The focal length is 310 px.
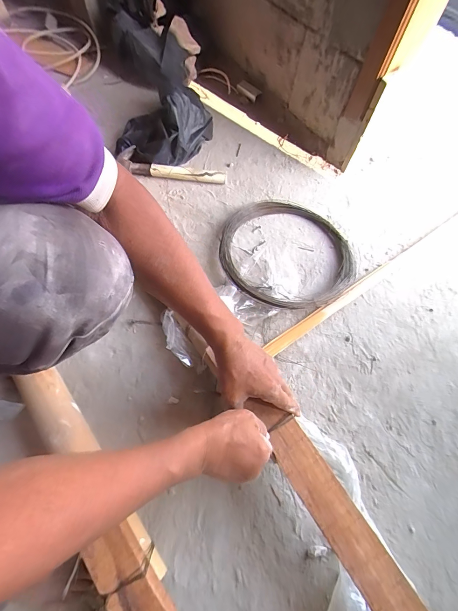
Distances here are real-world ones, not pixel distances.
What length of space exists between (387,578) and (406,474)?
0.189 m

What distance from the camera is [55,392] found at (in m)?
0.498

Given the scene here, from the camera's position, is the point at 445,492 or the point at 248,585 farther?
the point at 445,492

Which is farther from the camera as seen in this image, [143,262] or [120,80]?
[120,80]

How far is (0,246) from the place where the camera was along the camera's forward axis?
22.9 cm

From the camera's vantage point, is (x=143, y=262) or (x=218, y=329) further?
(x=218, y=329)

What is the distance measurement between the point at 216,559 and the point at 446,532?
1.178ft

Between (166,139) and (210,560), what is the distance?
81.5 centimetres

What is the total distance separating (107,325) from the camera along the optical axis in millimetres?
293

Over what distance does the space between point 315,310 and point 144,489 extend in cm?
44.9

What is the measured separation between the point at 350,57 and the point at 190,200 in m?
0.424

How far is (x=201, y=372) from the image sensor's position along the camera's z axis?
56.9 centimetres

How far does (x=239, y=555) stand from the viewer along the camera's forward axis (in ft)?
1.523

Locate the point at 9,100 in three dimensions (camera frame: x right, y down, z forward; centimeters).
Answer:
(-13.7, -12.9, 19.3)

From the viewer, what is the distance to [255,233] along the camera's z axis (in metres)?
0.718

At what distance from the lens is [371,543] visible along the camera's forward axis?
1.248 ft

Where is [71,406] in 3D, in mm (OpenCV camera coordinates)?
(-257, 165, 503)

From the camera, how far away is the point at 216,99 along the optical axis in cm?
87.6

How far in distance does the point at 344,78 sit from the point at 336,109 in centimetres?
6.8

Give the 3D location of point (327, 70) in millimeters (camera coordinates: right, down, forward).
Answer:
(203, -488, 640)

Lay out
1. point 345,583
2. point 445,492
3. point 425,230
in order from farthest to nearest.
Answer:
point 425,230, point 445,492, point 345,583

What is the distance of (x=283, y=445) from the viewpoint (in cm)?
43.8

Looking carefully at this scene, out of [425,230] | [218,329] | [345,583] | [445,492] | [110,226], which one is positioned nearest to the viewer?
[110,226]
